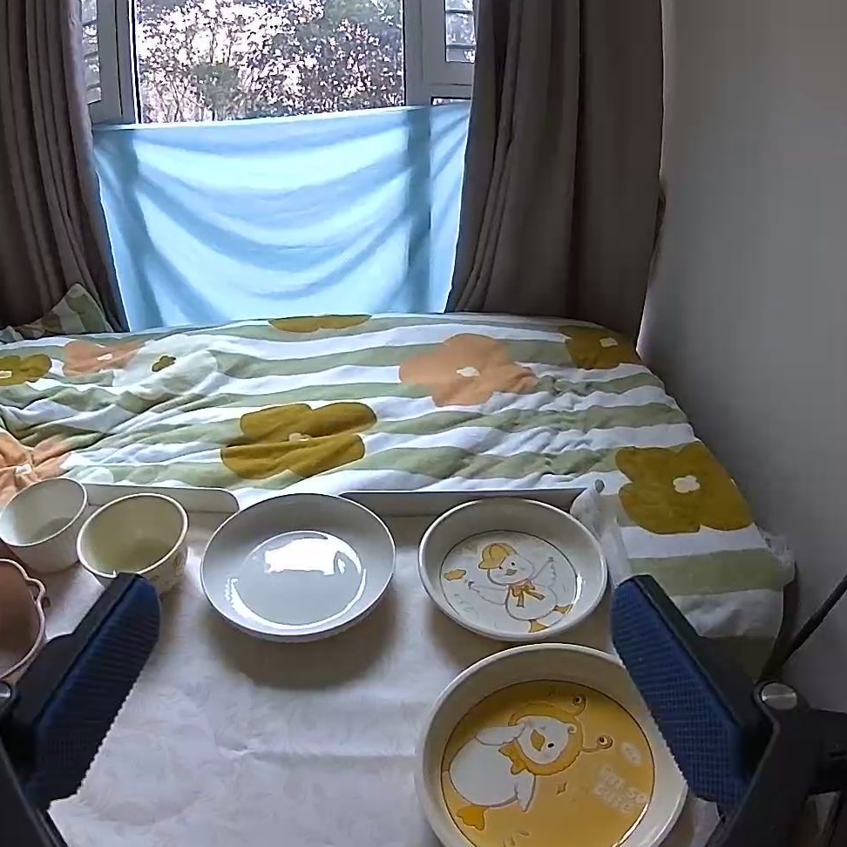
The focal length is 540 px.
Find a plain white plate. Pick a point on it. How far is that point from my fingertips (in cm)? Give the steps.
Where the fingertips would meet: pixel (386, 575), depth ≈ 12.9 cm
Plain white plate: pixel (295, 566), depth ≈ 50.5 cm
Ahead = object depth - fingertip depth = 50.5 - 12.9 = 37.6 cm
Right of the fingertips ≈ -8.5 cm
Down from the fingertips ≈ 9.8 cm
Total distance = √(ahead² + right² + down²) = √(37.6² + (-8.5)² + 9.8²) = 39.8 cm
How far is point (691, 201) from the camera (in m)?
1.089
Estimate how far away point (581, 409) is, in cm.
106.8
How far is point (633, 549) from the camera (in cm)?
73.8
